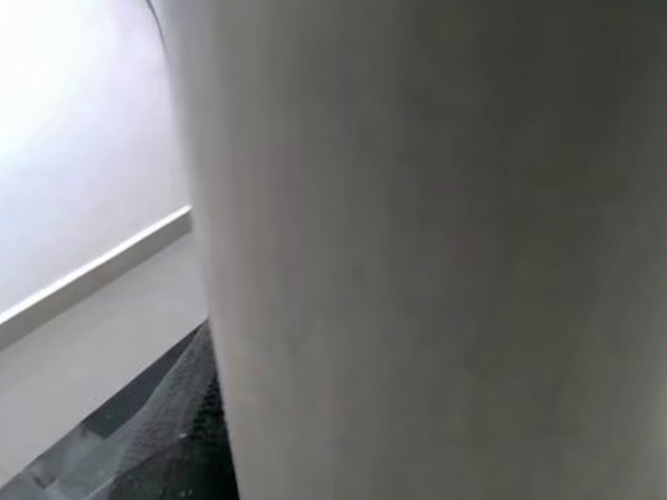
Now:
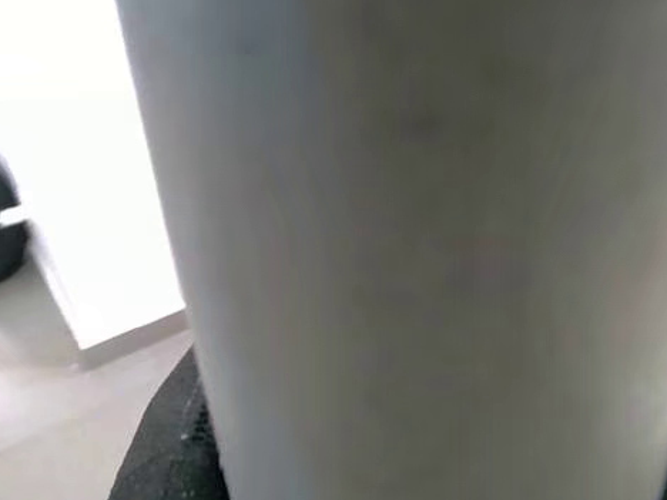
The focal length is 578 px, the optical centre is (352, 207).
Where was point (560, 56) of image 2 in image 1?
out of view
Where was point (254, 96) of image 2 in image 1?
out of view
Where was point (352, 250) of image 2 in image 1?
out of view
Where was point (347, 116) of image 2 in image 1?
out of view
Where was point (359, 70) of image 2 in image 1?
out of view
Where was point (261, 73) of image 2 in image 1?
out of view
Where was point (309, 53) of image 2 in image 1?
out of view
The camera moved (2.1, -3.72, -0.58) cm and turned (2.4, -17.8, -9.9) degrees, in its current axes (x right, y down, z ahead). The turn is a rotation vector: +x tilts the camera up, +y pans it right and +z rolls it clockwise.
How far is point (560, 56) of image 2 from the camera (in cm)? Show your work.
Match in image 1: out of view, so can't triangulate
Depth by eye ≈ 4.5 cm
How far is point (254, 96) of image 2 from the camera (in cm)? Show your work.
Match in image 1: out of view, so can't triangulate
Depth by eye ≈ 5.0 cm
